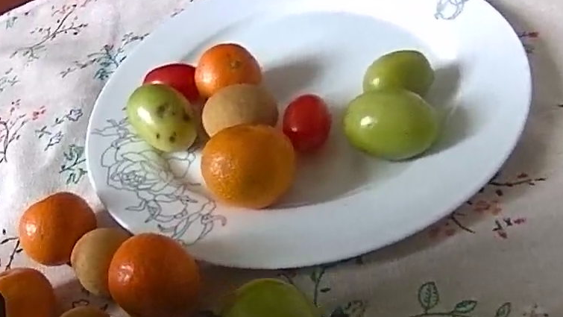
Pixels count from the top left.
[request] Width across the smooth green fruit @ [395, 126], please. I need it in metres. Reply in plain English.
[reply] The physical width of the smooth green fruit @ [395, 126] comes out to 0.037 metres.
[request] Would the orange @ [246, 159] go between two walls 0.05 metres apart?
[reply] yes
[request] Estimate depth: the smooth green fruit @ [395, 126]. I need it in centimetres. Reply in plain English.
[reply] The estimated depth of the smooth green fruit @ [395, 126] from the camera is 20.0 centimetres.
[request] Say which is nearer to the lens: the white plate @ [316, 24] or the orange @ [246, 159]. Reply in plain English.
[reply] From the camera's viewpoint, the closer of the white plate @ [316, 24] and the orange @ [246, 159] is the orange.
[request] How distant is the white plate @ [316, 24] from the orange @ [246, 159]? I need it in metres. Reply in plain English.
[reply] Straight-line distance, the orange @ [246, 159] to the white plate @ [316, 24]: 0.124 metres.
